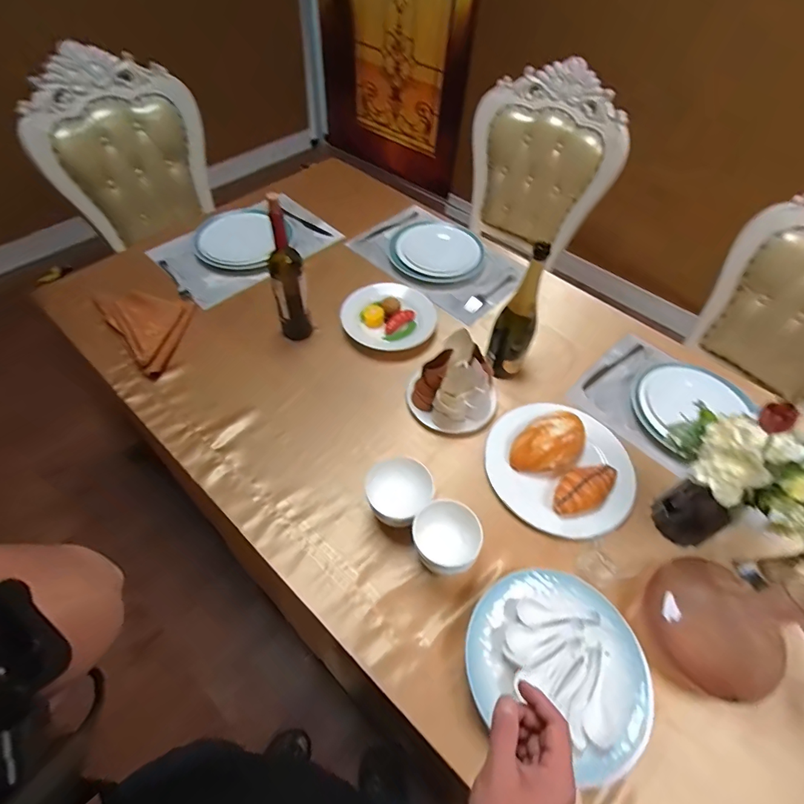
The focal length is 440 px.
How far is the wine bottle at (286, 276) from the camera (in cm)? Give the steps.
Edge pixels: (274, 193), (297, 341)
True size ≈ 32.5 cm
Size in pixels = √((297 - 274)² + (341 - 193)²) = 150 px
Distance from the camera = focal length · true size / size in pixels = 440 · 32.5 / 150 = 95.3 cm
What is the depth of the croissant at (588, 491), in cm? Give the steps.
Edge pixels: (554, 490), (612, 490)
True size ≈ 10.6 cm
Size in pixels = 612 - 554 = 58 px
Distance from the camera = focal length · true size / size in pixels = 440 · 10.6 / 58 = 80.4 cm
